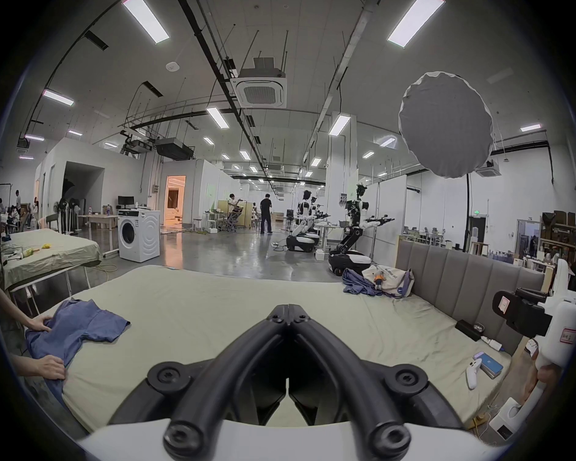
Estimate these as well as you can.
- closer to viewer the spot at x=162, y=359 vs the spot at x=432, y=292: The spot at x=162, y=359.
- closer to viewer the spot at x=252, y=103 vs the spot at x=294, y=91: The spot at x=252, y=103.
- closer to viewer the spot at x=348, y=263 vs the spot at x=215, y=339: The spot at x=215, y=339.
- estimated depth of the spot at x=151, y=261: 2.4 meters.
